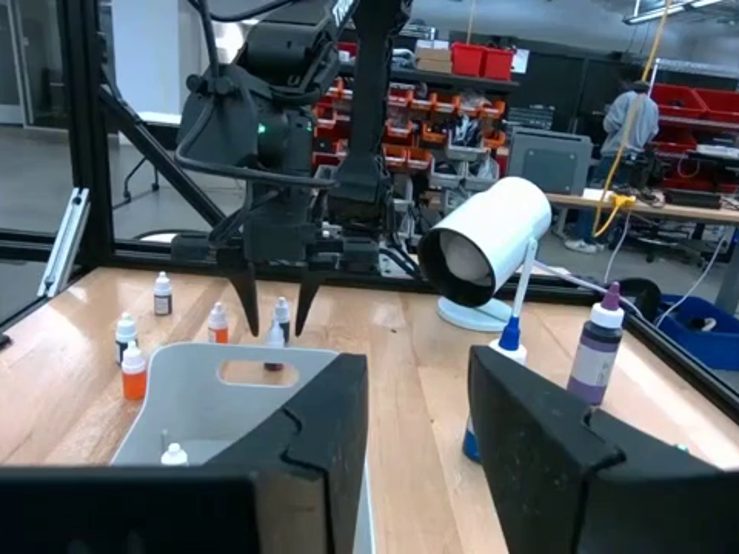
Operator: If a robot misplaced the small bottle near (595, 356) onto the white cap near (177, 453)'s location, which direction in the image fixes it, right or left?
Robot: right
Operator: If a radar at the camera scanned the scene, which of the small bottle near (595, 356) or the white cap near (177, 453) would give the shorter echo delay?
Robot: the white cap
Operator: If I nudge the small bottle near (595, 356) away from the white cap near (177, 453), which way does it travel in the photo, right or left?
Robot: right
